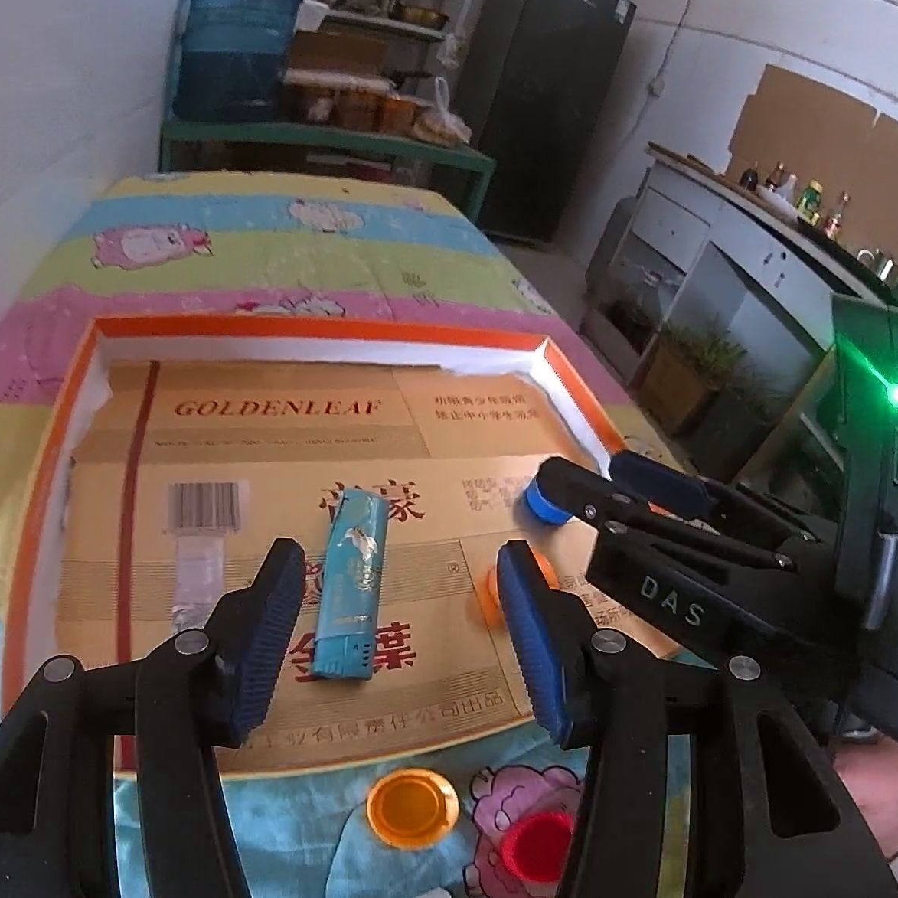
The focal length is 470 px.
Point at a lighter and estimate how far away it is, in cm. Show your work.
Position in the image: (351, 589)
Edges: (320, 581), (381, 587)
Apparent span = sqrt((381 - 320)^2 + (587 - 581)^2) = 61 px
Real span: about 2.3 cm
Distance from the camera = focal length * real span / apparent span = 470 * 2.3 / 61 = 17.7 cm
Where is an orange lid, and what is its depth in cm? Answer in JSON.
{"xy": [412, 808], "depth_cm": 12.3}
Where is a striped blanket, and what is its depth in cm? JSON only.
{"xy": [261, 263], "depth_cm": 37.4}
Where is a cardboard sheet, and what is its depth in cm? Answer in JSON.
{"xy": [276, 455], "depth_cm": 22.1}
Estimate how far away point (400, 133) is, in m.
1.021
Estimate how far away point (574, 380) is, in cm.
29.7
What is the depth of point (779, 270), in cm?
86.2
